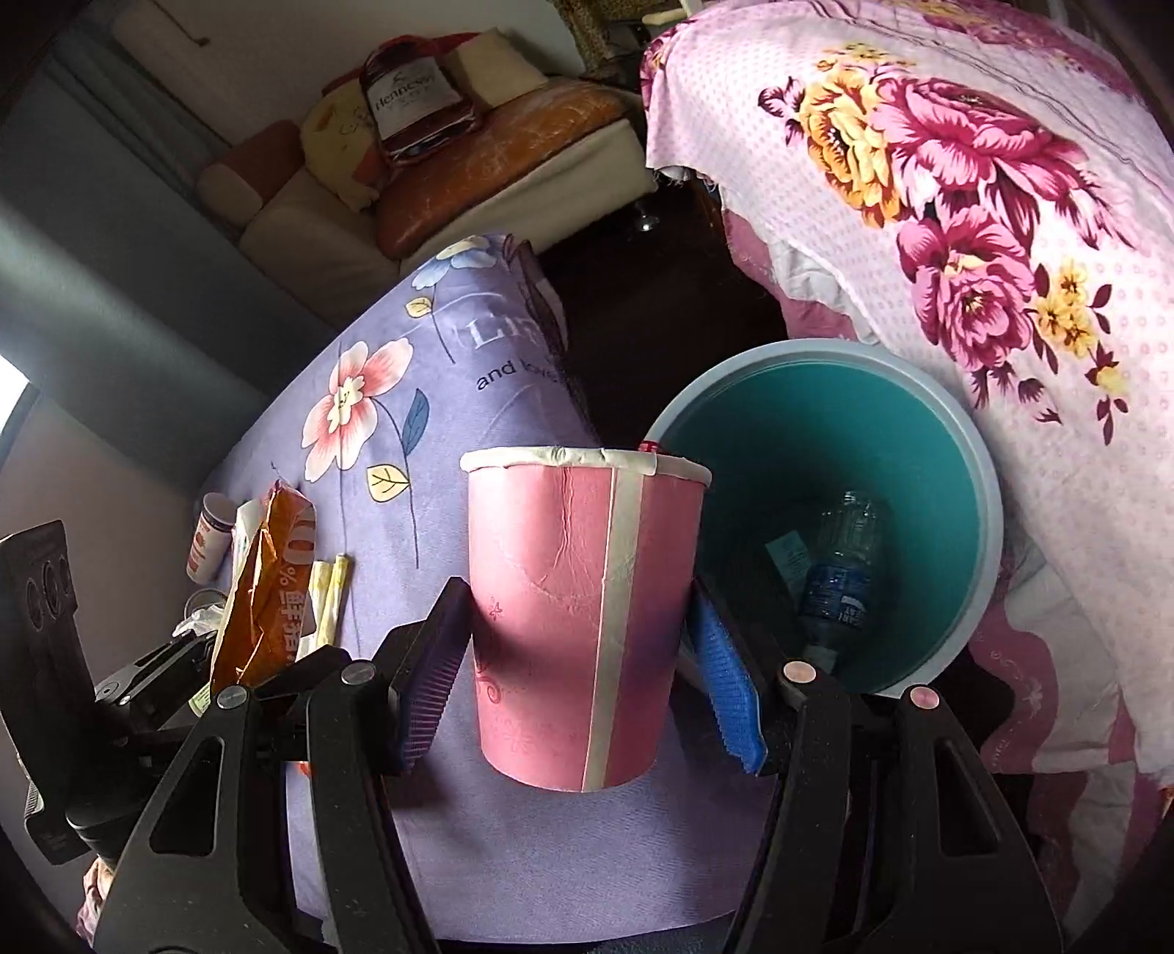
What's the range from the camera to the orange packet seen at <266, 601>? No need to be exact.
5 inches from the camera.

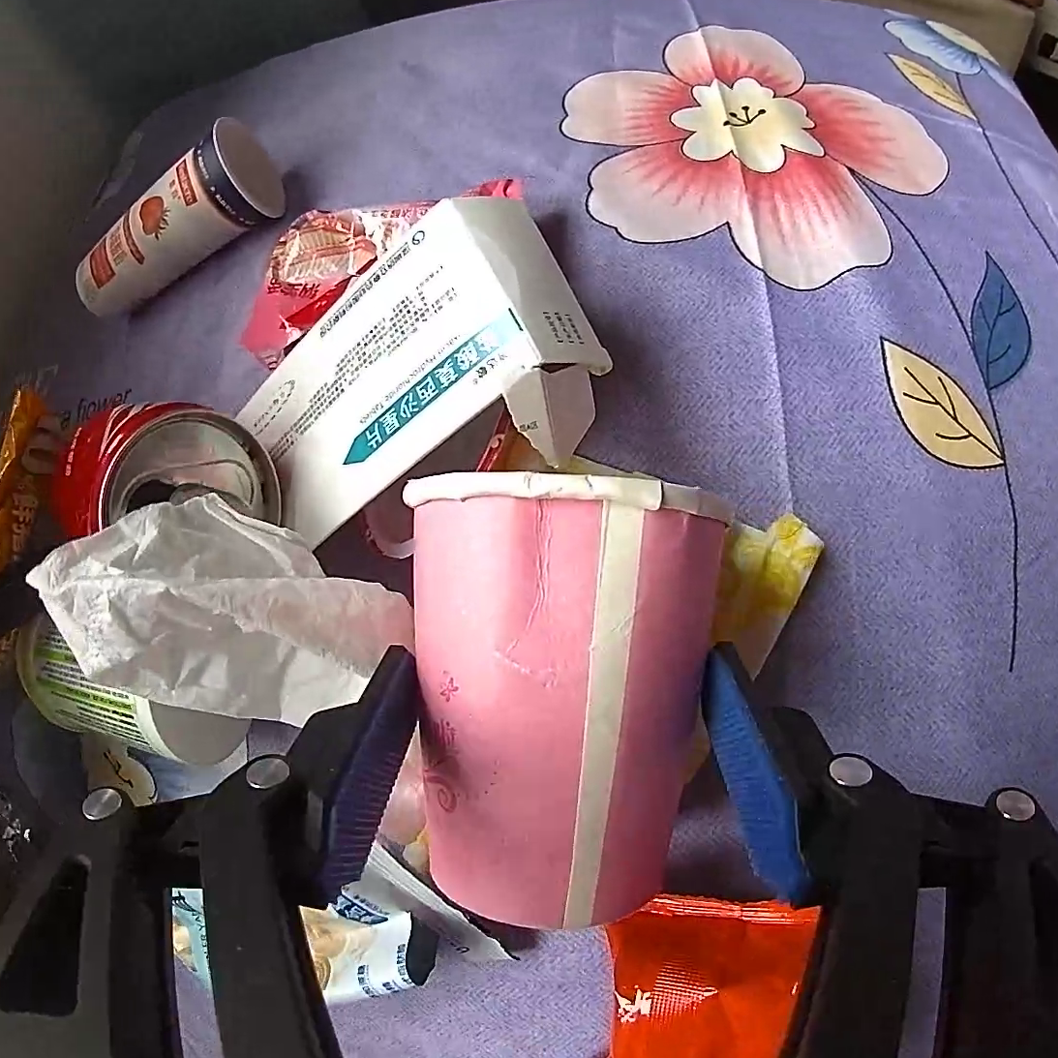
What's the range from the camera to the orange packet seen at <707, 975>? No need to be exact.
4 inches from the camera.

